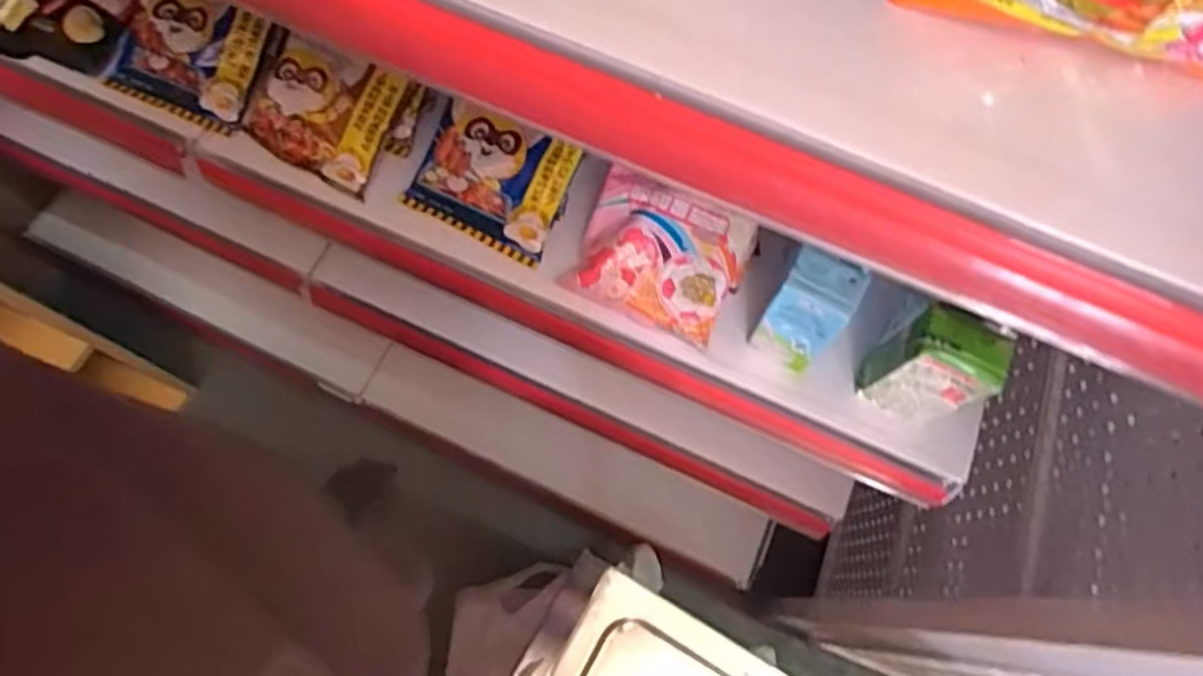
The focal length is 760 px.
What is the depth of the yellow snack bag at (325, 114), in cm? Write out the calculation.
Opposite edges: (256, 81), (386, 139)
True size: about 12.0 cm
Size in pixels = sqrt((386 - 256)^2 + (139 - 81)^2) = 142 px
Distance from the camera = focal length * true size / size in pixels = 760 * 12.0 / 142 = 64.2 cm
